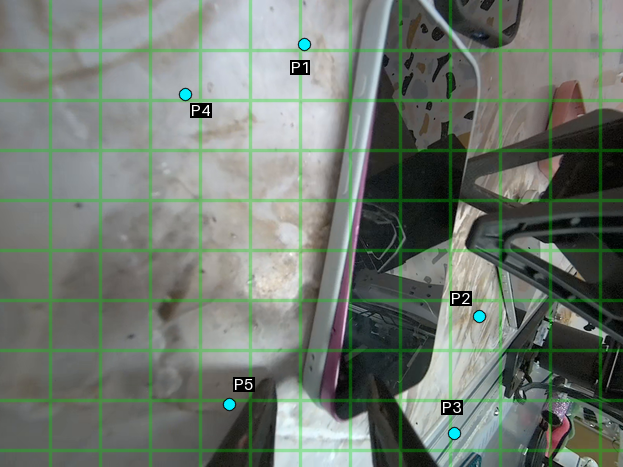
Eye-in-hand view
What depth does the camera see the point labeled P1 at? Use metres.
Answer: roughly 0.083 m
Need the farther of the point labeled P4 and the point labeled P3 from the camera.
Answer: the point labeled P3
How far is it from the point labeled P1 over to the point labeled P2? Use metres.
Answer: roughly 0.230 m
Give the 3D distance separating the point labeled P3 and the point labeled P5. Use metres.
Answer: roughly 0.245 m
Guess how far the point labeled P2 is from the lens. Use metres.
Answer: roughly 0.214 m
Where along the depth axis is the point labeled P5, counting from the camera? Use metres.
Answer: roughly 0.086 m
